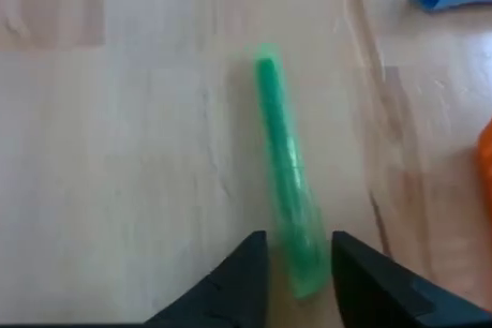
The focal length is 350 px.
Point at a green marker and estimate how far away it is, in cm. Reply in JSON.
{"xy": [285, 172], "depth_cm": 11.8}
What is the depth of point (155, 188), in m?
0.113
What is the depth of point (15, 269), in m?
0.102
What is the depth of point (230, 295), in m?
0.067
